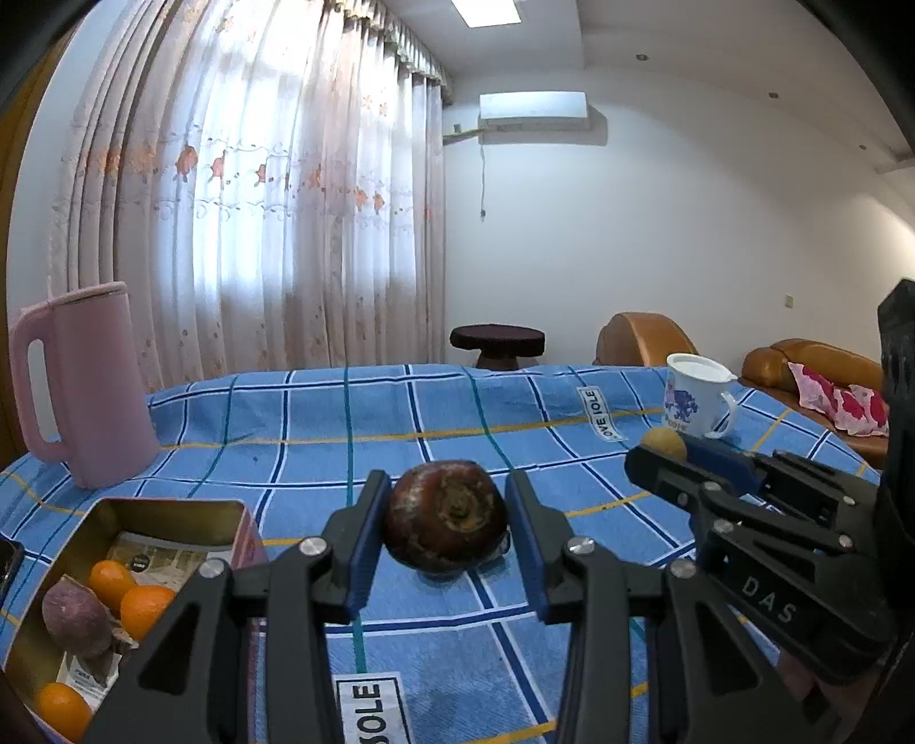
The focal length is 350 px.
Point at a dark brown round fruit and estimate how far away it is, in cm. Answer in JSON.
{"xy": [445, 518], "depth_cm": 9.9}
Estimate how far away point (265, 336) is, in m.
1.16
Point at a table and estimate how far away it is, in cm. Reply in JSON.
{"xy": [400, 412], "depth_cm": 40.6}
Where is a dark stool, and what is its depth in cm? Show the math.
Position in the image: (496, 343)
Edge pixels: (451, 344), (544, 350)
Size in the image = sqrt((544 - 451)**2 + (350 - 344)**2) = 93 px
Actual size ~ 57.4 cm
Depth = focal length * actual size / size in the image = 350 * 57.4 / 93 = 216.0 cm
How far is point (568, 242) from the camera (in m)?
2.26
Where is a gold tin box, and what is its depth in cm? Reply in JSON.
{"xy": [171, 509], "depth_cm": 18.7}
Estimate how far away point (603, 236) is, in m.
2.16
